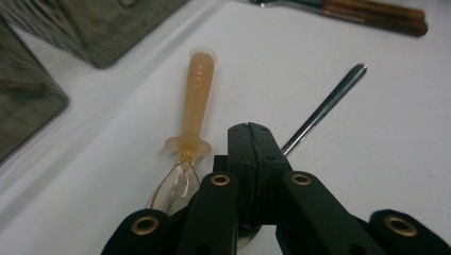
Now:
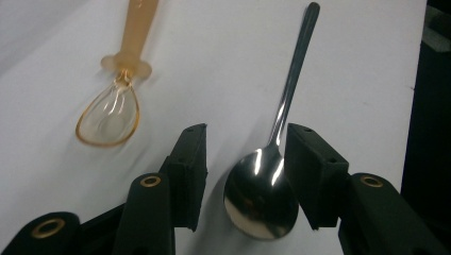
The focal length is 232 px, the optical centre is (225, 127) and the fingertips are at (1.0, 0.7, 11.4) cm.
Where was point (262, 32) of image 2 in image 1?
[311, 100]
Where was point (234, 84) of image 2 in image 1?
[290, 158]
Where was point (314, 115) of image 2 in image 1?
[377, 191]
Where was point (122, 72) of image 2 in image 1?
[185, 154]
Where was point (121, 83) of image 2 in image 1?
[184, 163]
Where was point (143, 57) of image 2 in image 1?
[201, 135]
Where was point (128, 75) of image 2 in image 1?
[190, 157]
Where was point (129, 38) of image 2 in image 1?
[190, 118]
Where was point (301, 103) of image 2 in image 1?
[361, 178]
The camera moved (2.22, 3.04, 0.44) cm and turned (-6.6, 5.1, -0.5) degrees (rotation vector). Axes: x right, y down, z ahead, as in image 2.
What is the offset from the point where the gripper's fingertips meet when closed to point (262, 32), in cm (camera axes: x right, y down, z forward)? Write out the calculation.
In image 1: (311, 100)
Lens distortion: small
Corrected for the turn = (311, 100) rotated by (6.6, -5.1, 0.5) degrees = (290, 74)
Parallax in y = 74 − 32 = 42 px
Pixels from centre = 74 − 127 = -53 px
Depth = (focal length × move down − pixels from centre × move ahead) / parallax = (232 × 3.04 − (-53) × 0.44) / 42 = (705.28 − (-23.32)) / 42 = 728.6 / 42 = 17.3 cm
Right of the camera = (x − centre x) × depth / focal length = (262 − 225) × 17.3 / 232 = 2.8 cm
Down from the camera = (y − centre y) × depth / focal length = (32 − 127) × 17.3 / 232 = -7.1 cm
From the fingertips = (right, down, depth) − fingertips = (2.8, -7.1, 17.3) − (1.0, 0.7, 11.4) = (1.8, -7.8, 5.9) cm
Between the fingers? no
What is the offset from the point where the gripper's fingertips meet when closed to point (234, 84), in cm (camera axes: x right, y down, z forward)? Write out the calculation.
In image 1: (290, 158)
Lens distortion: small
Corrected for the turn = (290, 158) rotated by (6.6, -5.1, 0.5) degrees = (268, 131)
Parallax in y = 131 − 84 = 47 px
Pixels from centre = 131 − 127 = 4 px
Depth = (focal length × move down − pixels from centre × move ahead) / parallax = (232 × 3.04 − 4 × 0.44) / 47 = (705.28 − 1.76) / 47 = 703.52 / 47 = 15.0 cm
Right of the camera = (x − centre x) × depth / focal length = (234 − 225) × 15.0 / 232 = 0.6 cm
Down from the camera = (y − centre y) × depth / focal length = (84 − 127) × 15.0 / 232 = -2.8 cm
From the fingertips = (right, down, depth) − fingertips = (0.6, -2.8, 15.0) − (1.0, 0.7, 11.4) = (-0.4, -3.5, 3.6) cm
Between the fingers? no
